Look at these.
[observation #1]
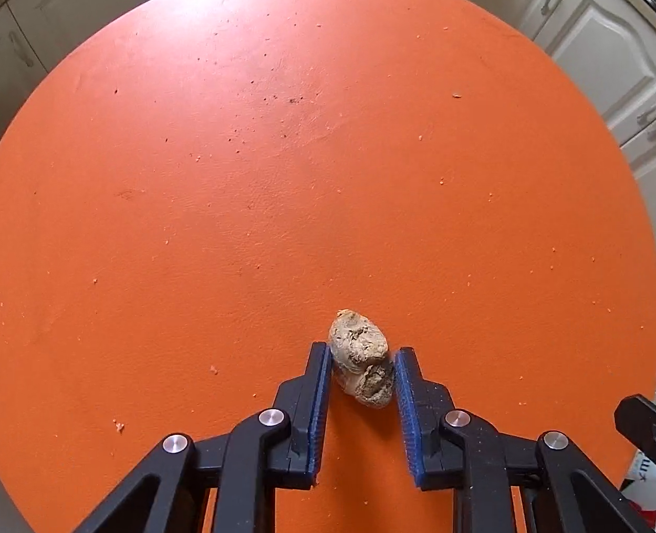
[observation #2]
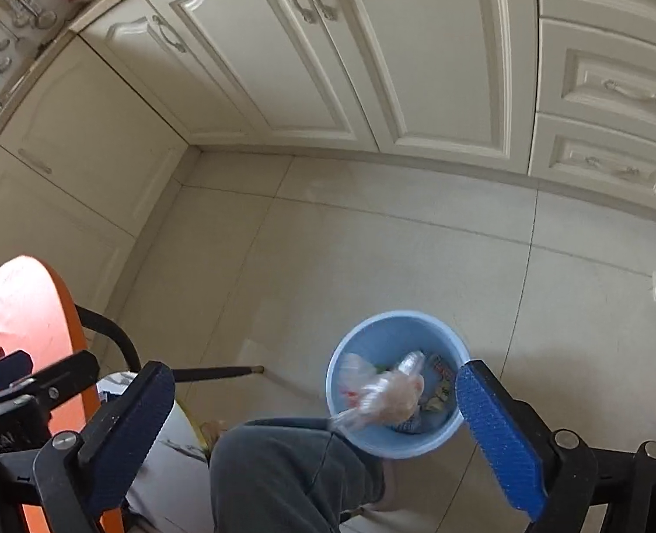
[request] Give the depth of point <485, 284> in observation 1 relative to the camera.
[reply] ~18.9 cm
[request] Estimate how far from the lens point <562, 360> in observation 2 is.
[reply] ~66.0 cm
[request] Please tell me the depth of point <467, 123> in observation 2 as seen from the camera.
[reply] ~70.2 cm
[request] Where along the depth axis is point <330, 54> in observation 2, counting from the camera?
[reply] ~65.7 cm
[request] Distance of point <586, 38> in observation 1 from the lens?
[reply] ~46.0 cm
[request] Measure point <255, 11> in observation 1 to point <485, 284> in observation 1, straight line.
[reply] ~32.1 cm
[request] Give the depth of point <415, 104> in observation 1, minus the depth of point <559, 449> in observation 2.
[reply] 15.4 cm
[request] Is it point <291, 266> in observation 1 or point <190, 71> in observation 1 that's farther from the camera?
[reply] point <190, 71> in observation 1
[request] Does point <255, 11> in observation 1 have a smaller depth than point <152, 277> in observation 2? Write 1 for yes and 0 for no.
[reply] 1
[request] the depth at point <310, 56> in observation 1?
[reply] ~22.7 cm
